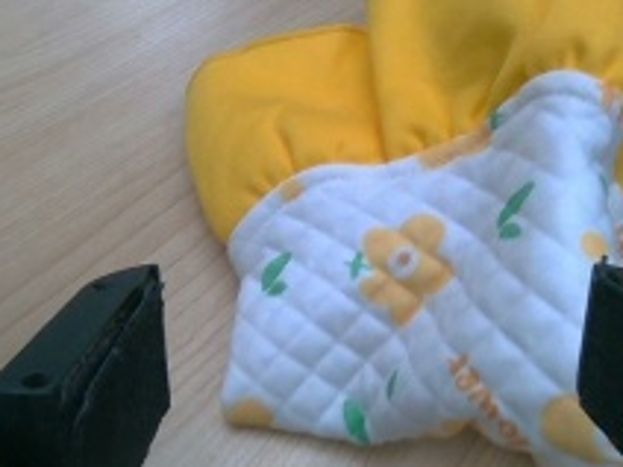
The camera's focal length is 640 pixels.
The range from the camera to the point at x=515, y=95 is 167mm.
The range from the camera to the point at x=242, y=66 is 227mm.
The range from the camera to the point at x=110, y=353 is 78mm.
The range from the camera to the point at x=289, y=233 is 195mm.
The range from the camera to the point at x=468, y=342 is 147mm.
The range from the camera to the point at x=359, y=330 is 180mm.
